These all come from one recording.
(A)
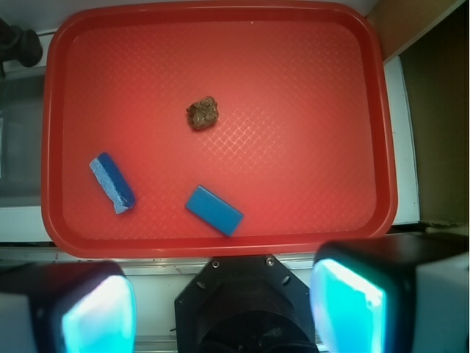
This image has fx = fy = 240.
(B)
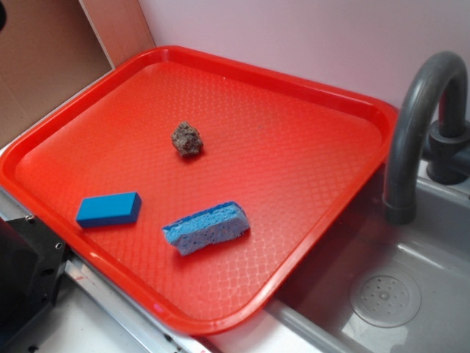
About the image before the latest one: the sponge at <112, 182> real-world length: 63 mm
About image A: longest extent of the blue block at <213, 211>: 58 mm
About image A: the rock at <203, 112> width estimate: 35 mm
